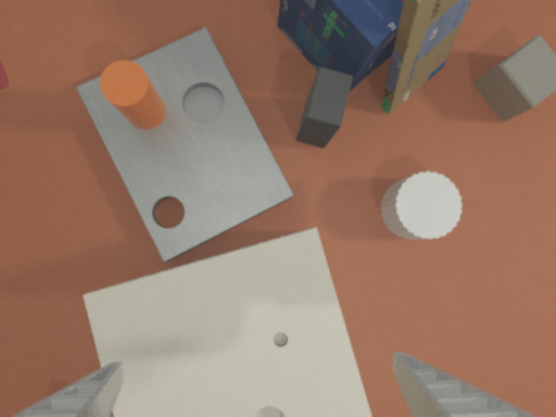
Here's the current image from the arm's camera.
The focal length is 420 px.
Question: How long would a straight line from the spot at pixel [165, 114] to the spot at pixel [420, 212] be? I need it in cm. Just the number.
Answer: 16

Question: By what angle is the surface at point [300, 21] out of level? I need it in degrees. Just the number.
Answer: 90

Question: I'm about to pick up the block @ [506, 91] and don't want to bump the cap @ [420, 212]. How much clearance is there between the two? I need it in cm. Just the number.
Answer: 7

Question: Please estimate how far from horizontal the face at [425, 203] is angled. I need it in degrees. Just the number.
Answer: 0

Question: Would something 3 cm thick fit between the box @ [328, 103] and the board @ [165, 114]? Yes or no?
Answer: no

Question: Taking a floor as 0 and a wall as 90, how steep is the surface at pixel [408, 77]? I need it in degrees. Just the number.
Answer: 74

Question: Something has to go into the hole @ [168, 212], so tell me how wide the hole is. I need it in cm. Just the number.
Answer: 2

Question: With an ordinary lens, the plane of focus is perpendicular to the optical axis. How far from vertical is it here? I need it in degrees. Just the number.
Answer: 84

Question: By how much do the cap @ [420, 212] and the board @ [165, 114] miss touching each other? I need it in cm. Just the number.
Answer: 6

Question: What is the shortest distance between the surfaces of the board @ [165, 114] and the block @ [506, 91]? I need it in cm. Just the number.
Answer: 14

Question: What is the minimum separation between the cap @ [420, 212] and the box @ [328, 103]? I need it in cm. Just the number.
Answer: 5

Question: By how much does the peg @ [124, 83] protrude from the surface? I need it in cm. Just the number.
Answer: 4

